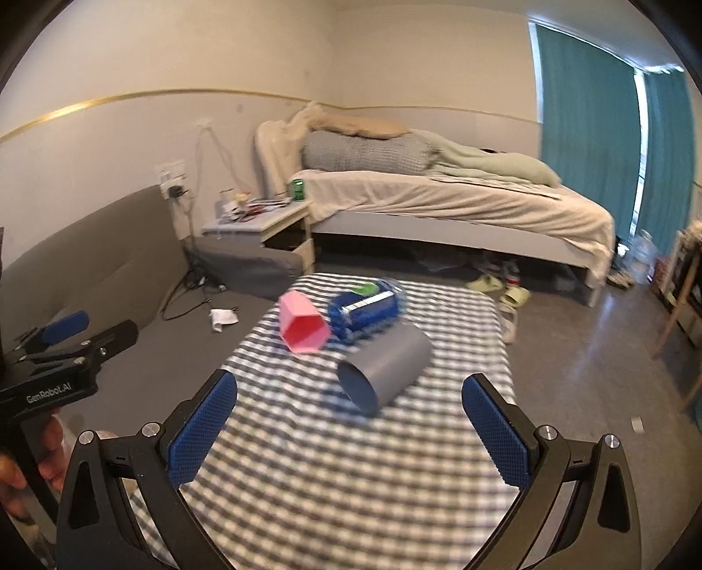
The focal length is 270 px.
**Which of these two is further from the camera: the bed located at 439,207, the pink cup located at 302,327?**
the bed

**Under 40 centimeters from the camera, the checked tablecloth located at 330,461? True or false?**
true

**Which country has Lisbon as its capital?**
Lisbon is the capital of Portugal.

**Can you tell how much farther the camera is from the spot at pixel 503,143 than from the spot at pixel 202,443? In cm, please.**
208.7 centimeters

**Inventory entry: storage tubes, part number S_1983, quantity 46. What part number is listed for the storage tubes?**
S_1983

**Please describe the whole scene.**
This is a lived-in room with a grey sofa on the left, a bed against the back wall and teal curtains on the right. In the middle, a table with a black and white checked cloth holds a pink object, a blue one and a grey cylinder. Gripper jaws with blue pads reach in from the bottom of the view.

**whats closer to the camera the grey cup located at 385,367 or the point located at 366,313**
the grey cup

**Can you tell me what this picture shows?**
A gripper's jaws are open over a table with a checked cloth and a few objects on it, in a room with a bed and a sofa.

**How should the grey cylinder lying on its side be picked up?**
Grip it gently across its sides so that it doesn't roll away or get squashed.

